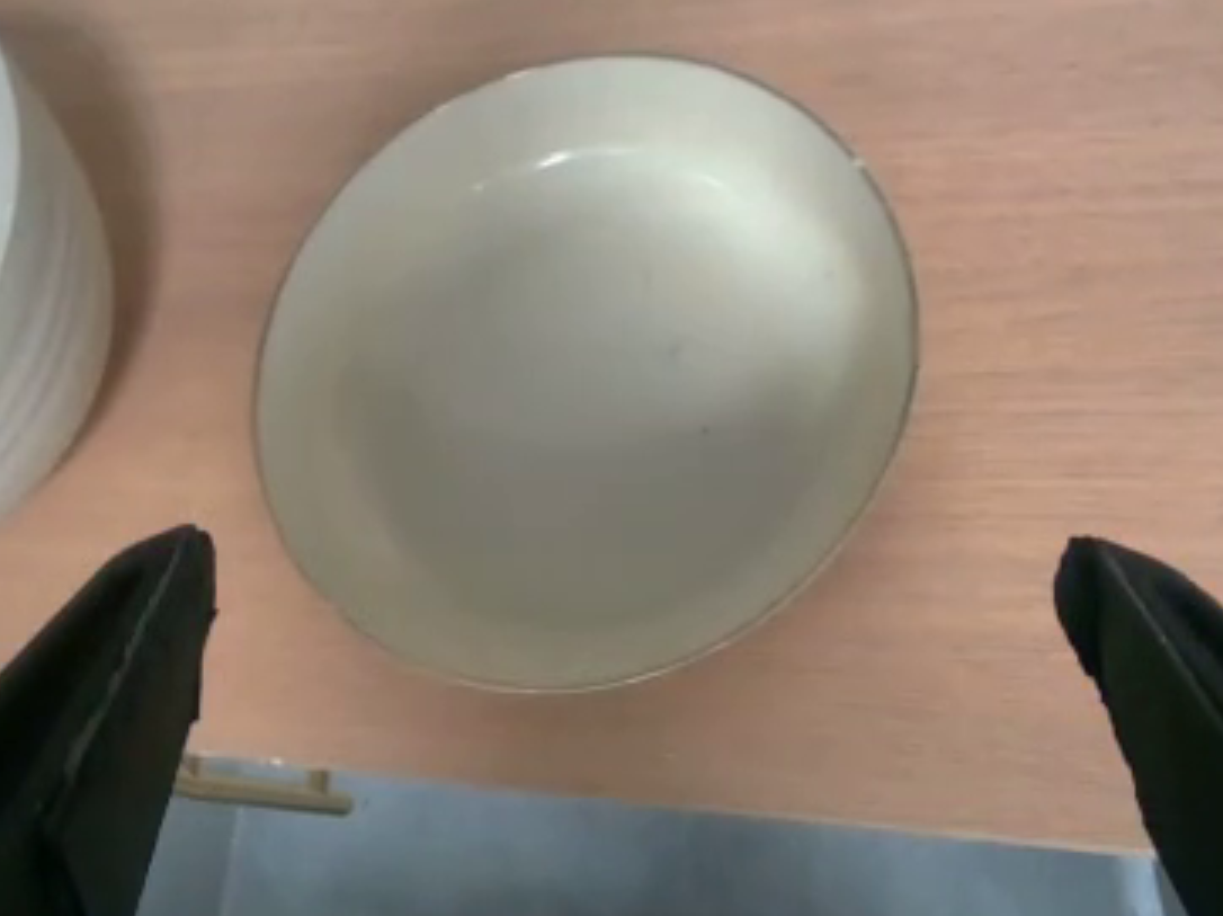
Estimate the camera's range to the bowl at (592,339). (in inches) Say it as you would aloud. eleven inches
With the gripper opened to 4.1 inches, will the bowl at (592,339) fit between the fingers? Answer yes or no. no
